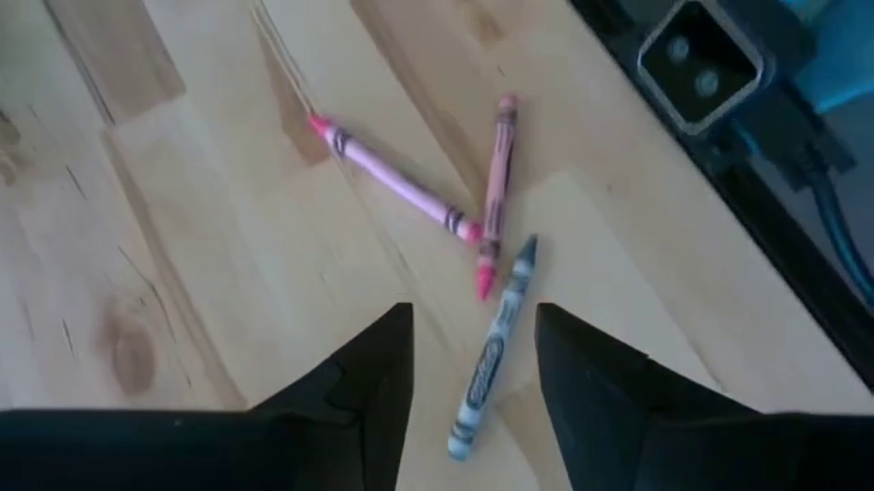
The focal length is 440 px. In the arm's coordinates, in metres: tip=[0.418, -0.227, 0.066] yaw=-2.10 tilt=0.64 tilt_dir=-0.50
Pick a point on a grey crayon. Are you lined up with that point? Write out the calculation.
Grey crayon: at (492, 347)
Going straight down, the gripper lands at: (469, 347)
Error right in the image ≈ 0.008 m
Error up in the image ≈ 0.000 m
Image right, in the arm's axes = (cos(yaw), sin(yaw)) = (cos(-2.10), sin(-2.10)) = (-0.505, -0.863)
Image up, in the arm's axes = (-sin(yaw), cos(yaw)) = (0.863, -0.505)
Move = error right × image right + error up × image up = 0.008 × (-0.505, -0.863) + 0.000 × (0.863, -0.505) = (-0.004, -0.007) m
Goal = tip + move = (0.418, -0.227) + (-0.004, -0.007) = (0.414, -0.234) m
Distance to move = √((-0.004)² + (-0.007)²) = 0.008 m
Lined up (within 0.02 m)? 0.008 < 0.02, so yes
